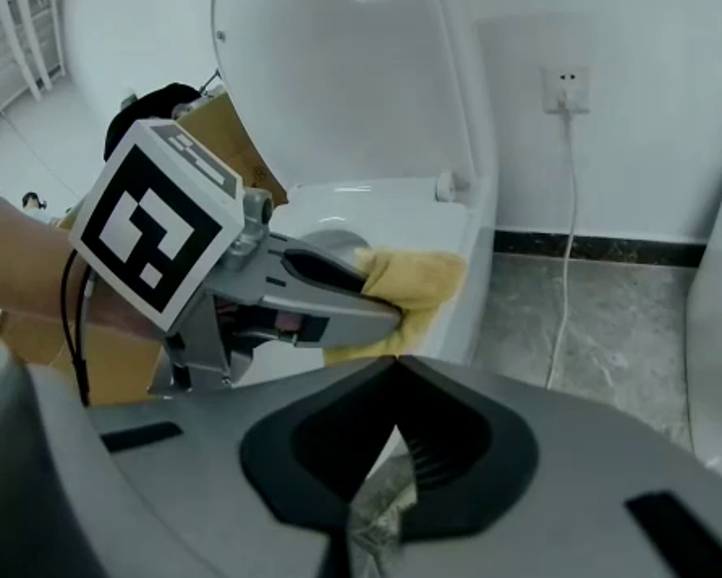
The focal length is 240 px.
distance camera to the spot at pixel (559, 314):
48.3cm
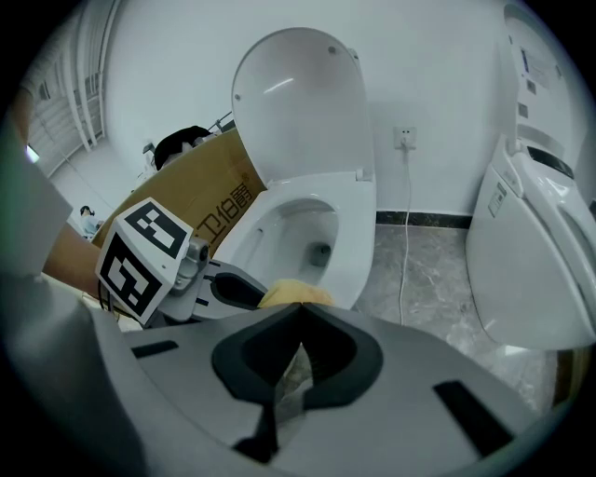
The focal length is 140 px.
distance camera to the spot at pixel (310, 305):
9.9cm
